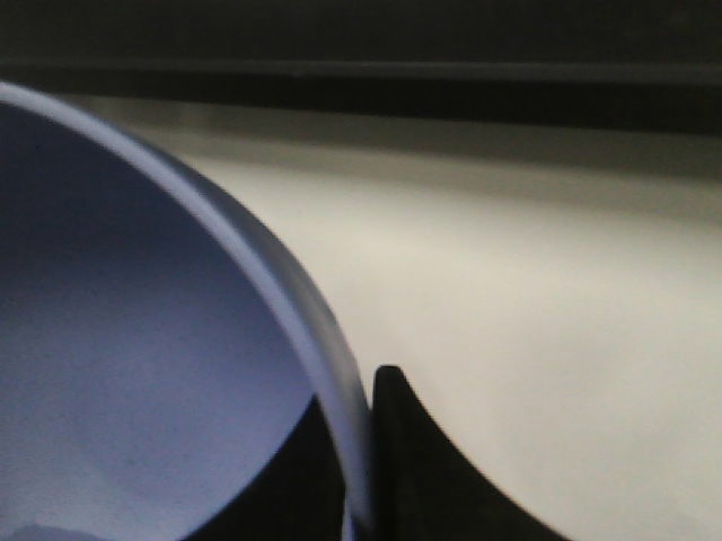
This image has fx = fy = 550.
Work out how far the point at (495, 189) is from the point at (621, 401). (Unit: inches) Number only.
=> 5.6
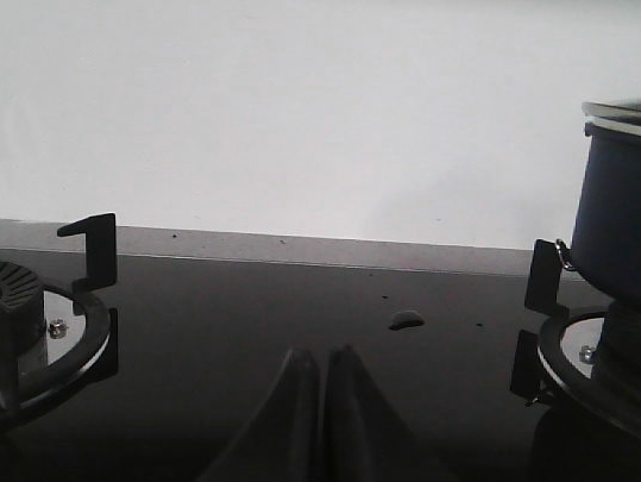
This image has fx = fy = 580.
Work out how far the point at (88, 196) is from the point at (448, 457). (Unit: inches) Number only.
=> 16.9
